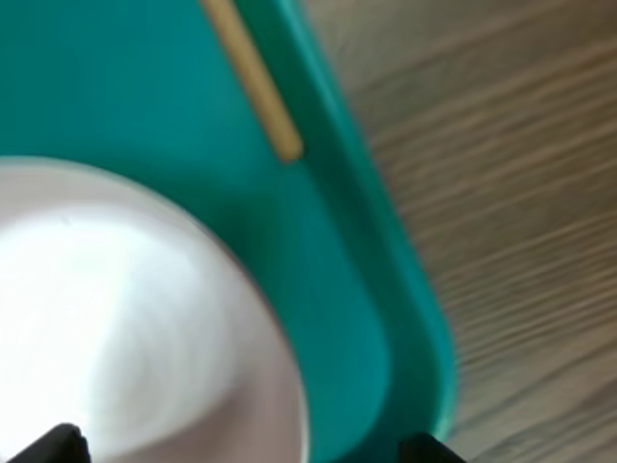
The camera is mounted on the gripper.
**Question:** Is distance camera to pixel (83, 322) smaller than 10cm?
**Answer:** Nope.

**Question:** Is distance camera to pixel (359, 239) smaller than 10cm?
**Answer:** Nope.

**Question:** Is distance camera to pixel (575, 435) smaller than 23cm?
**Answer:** Yep.

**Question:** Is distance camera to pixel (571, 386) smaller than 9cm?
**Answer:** Nope.

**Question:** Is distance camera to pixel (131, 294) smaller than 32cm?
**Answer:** Yep.

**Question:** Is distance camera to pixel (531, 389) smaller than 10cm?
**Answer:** Nope.

